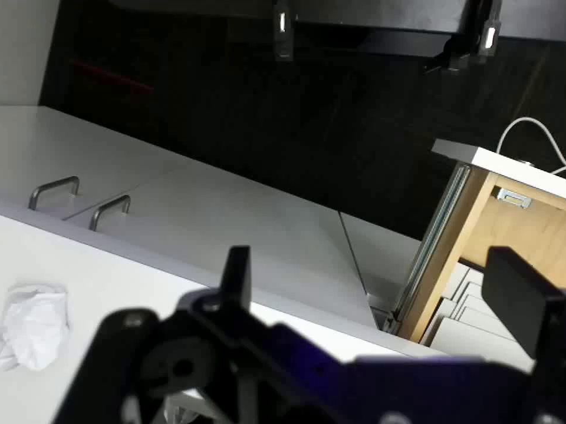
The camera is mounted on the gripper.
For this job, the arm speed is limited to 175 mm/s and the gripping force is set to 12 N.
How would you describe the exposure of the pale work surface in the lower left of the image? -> The pale surface is very bright and appears overexposed, with little visible texture.
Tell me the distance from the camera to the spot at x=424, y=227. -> 1.27 m
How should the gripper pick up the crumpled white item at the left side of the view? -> Pinch it gently from above.
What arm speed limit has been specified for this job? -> The arm speed is limited to 175 mm/s.
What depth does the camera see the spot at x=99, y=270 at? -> 0.46 m
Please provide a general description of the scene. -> The view appears tilted and shows a white work surface with a crumpled white item on it, beside white cabinet fronts with metal handles. An open wooden compartment with a white front and a metal rail is visible on the right, and the floor beyond is dark. Black gripper parts occupy the lower edge of the image.
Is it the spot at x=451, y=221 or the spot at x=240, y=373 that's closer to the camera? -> The spot at x=240, y=373
